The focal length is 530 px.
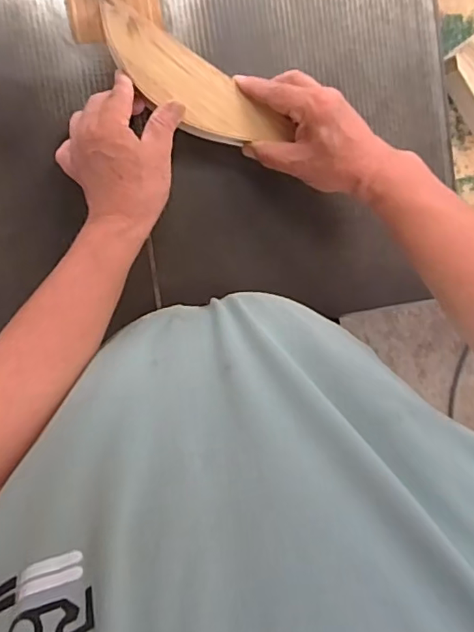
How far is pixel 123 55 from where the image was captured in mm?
439

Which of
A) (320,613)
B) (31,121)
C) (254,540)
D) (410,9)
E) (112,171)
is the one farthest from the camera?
(410,9)

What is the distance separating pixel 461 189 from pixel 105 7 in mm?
494

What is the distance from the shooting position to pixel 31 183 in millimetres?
480

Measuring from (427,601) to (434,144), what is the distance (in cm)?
47.2

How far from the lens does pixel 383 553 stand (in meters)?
0.217

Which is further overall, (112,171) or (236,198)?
(236,198)

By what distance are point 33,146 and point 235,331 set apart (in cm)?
27.3

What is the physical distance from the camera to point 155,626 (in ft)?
0.673

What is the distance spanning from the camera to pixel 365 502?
0.234 m

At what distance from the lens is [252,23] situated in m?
0.497

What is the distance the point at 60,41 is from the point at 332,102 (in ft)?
0.844

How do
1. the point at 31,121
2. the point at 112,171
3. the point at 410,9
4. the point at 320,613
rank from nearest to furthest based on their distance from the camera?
the point at 320,613 < the point at 112,171 < the point at 31,121 < the point at 410,9

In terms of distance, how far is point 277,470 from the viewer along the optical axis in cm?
25.8

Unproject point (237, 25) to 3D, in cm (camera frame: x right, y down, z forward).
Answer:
(0.1, -28.7, 49.4)

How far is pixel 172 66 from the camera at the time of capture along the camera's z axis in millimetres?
449

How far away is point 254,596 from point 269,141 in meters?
0.366

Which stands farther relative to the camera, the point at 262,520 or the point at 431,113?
the point at 431,113

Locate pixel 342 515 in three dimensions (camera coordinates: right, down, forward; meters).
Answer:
(0.043, 0.080, 0.232)

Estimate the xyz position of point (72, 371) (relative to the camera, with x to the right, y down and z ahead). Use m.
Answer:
(-0.118, 0.038, 0.384)

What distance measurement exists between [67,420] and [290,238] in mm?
303

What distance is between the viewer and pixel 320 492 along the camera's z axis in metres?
0.243
